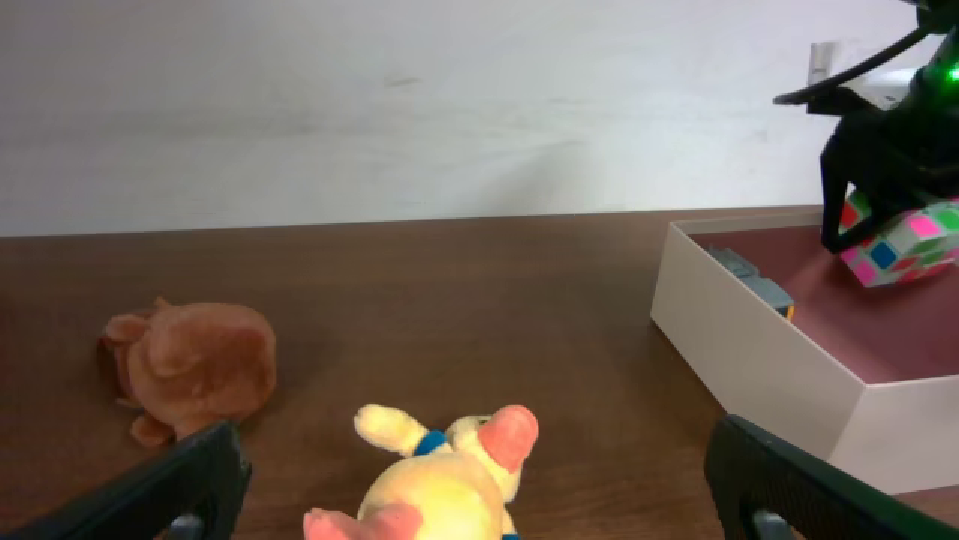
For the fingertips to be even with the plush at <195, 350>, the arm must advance 17 centimeters.
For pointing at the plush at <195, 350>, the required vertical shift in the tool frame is down.
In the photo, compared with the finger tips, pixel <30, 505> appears lower.
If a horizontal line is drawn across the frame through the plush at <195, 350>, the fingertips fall below it.
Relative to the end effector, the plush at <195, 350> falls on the left.
